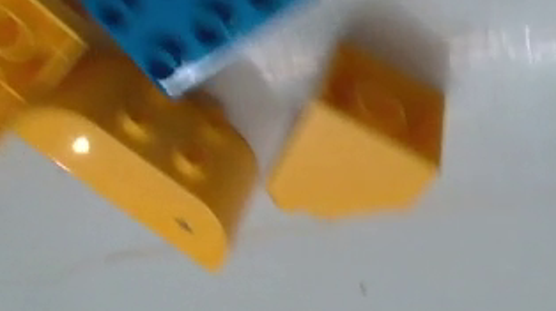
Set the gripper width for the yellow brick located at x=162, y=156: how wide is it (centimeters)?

About 3.2 centimeters.

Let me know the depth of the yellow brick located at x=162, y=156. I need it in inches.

About 6.7 inches.

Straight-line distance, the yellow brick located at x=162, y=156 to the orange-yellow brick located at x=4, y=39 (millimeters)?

About 48 millimeters.

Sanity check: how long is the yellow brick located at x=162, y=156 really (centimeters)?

About 5.6 centimeters.

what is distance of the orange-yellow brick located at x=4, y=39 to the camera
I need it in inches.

About 6.6 inches.

